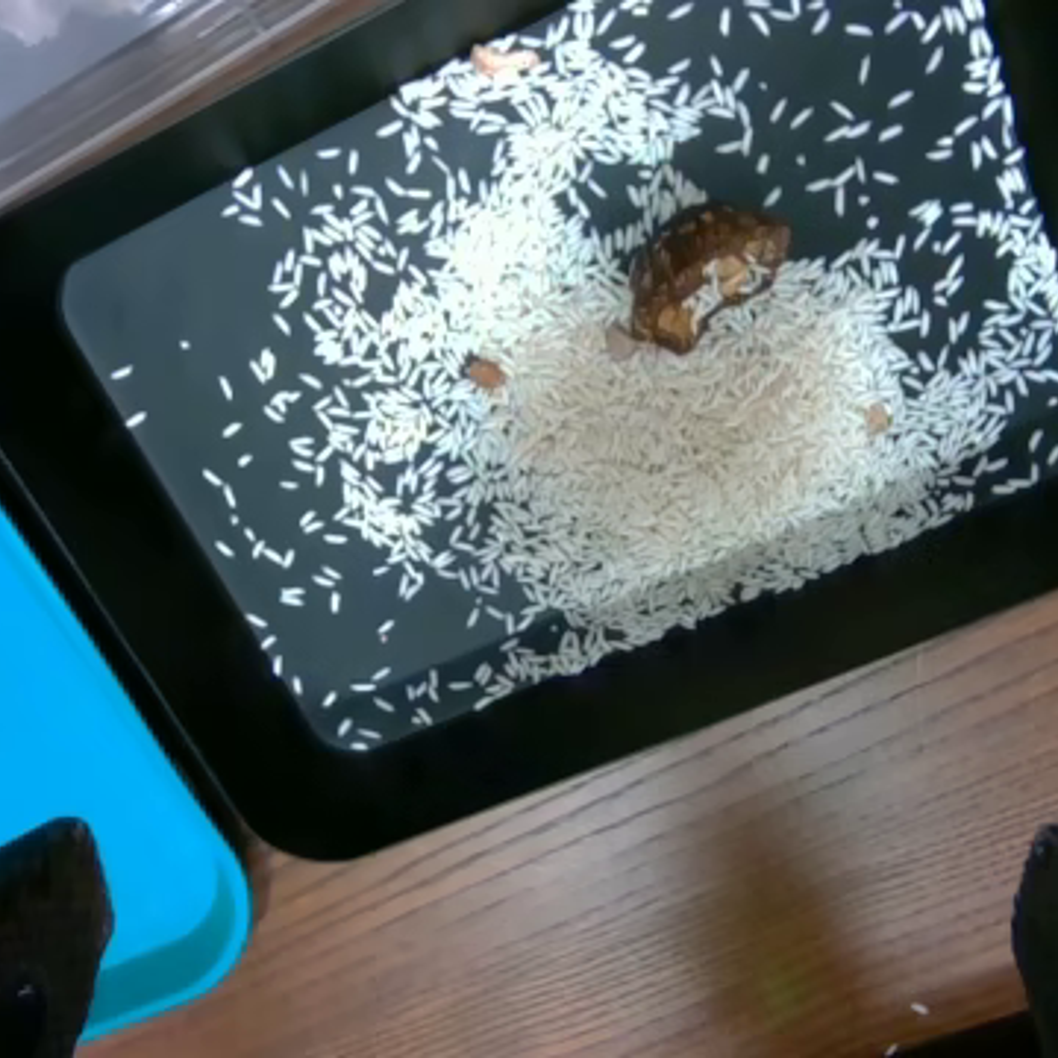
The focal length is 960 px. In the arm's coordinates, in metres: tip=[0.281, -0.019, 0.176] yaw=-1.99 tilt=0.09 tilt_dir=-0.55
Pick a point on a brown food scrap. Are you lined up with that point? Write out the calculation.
Brown food scrap: pixel (724, 245)
Going straight down, the gripper lands at: (552, 435)
Offset right in the picture ≈ 0.041 m
Offset up in the picture ≈ 0.053 m
Picture right, in the arm's axes = (cos(yaw), sin(yaw)) = (cos(-1.99), sin(-1.99)) = (-0.407, -0.913)
Picture up, in the arm's axes = (-sin(yaw), cos(yaw)) = (0.913, -0.407)
Move = offset right * picture right + offset up * picture up = 0.041 * (-0.407, -0.913) + 0.053 * (0.913, -0.407) = (0.032, -0.059) m
Goal = tip + move = (0.281, -0.019) + (0.032, -0.059) = (0.313, -0.078) m
Distance to move = sqrt(0.032^2 + (-0.059)^2) = 0.067 m
Lined up (within 0.02 m)? 0.067 >= 0.02, so no
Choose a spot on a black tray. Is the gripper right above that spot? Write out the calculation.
Black tray: pixel (333, 803)
Going straight down, the gripper lands at: (552, 435)
Offset right in the picture ≈ -0.065 m
Offset up in the picture ≈ -0.110 m
Picture right, in the arm's axes = (cos(yaw), sin(yaw)) = (cos(-1.99), sin(-1.99)) = (-0.407, -0.913)
Picture up, in the arm's axes = (-sin(yaw), cos(yaw)) = (0.913, -0.407)
Move = offset right * picture right + offset up * picture up = -0.065 * (-0.407, -0.913) + (-0.110) * (0.913, -0.407) = (-0.074, 0.104) m
Goal = tip + move = (0.281, -0.019) + (-0.074, 0.104) = (0.207, 0.085) m
Distance to move = sqrt((-0.074)^2 + 0.104^2) = 0.128 m
Lined up (within 0.02 m)? 0.128 >= 0.02, so no
